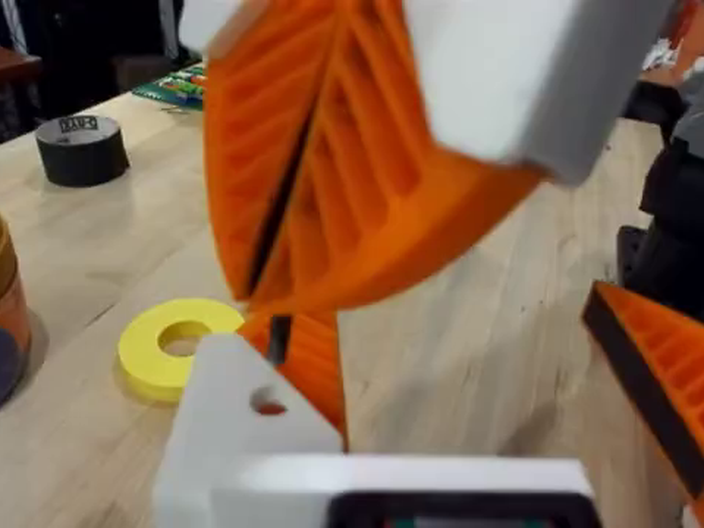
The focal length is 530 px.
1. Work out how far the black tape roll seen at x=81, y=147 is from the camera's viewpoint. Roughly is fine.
About 54 cm.
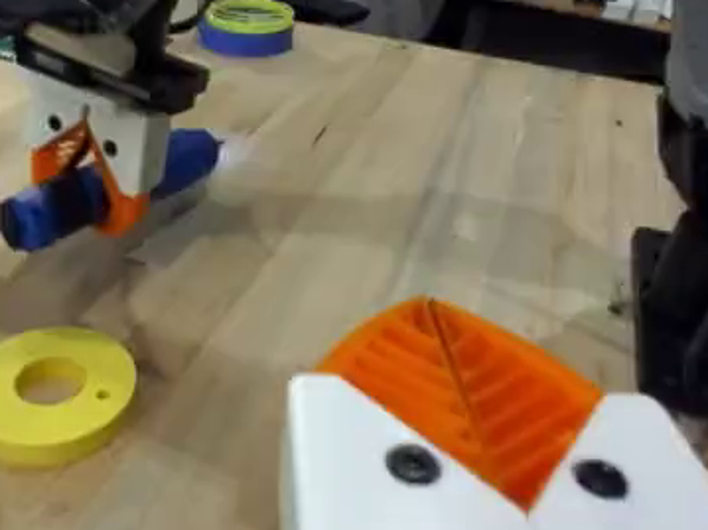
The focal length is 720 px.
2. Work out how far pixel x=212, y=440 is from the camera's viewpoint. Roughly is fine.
About 36 cm.
